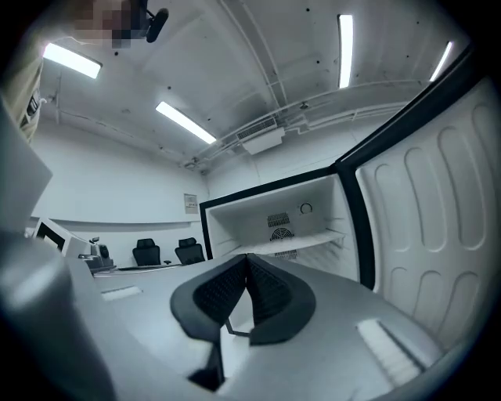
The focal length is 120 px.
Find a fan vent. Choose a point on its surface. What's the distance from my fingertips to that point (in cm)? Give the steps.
Where the fingertips would meet: at (242, 253), depth: about 10.7 cm
Fan vent: at (279, 219), depth: about 48.0 cm
Ahead = object depth - fingertip depth = 48.0 - 10.7 = 37.3 cm
Right of the fingertips: about 13.0 cm
Down from the fingertips: about 3.9 cm
Total distance = sqrt(ahead^2 + right^2 + down^2) = sqrt(37.3^2 + 13.0^2 + 3.9^2) = 39.7 cm
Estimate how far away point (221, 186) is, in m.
3.584
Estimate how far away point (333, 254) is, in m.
0.349
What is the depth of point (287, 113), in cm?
229.9
